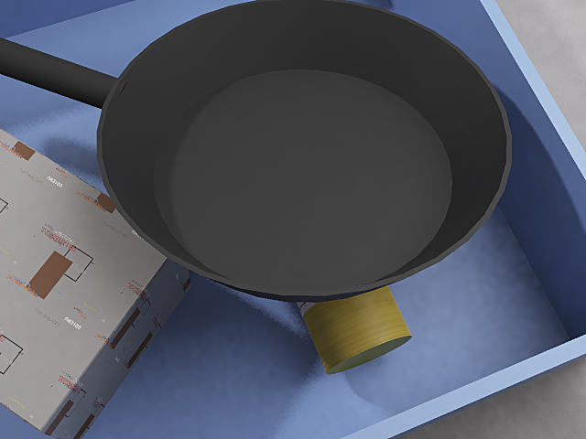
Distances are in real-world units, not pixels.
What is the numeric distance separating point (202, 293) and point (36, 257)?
129 mm

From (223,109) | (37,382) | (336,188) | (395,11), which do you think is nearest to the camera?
(37,382)

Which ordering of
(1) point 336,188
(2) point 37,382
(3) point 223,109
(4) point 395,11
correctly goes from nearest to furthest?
(2) point 37,382 < (1) point 336,188 < (3) point 223,109 < (4) point 395,11

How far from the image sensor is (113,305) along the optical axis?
0.43 m

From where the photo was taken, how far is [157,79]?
49.0 centimetres

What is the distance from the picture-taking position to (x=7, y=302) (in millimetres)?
428

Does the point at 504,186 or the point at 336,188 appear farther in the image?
the point at 336,188

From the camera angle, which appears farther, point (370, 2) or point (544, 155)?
point (370, 2)

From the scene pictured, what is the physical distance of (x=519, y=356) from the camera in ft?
1.73

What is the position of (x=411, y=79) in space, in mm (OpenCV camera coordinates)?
(79, -94, 510)

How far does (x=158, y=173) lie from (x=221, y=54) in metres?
0.10

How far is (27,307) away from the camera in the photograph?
1.404ft

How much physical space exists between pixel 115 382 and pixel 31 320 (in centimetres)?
8.7

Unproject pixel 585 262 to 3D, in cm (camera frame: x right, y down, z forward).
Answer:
(18.4, 2.7, 48.0)

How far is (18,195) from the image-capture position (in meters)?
0.45

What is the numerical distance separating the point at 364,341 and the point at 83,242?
0.583 ft

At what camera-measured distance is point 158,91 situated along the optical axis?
0.49 meters

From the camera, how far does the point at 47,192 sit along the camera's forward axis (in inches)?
17.86

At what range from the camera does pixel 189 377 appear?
51.0 centimetres

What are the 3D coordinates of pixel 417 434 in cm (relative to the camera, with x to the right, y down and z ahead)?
(8.3, 14.4, 50.7)

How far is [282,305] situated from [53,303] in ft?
0.54

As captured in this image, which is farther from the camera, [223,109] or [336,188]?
[223,109]

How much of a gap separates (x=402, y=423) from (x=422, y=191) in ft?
0.48
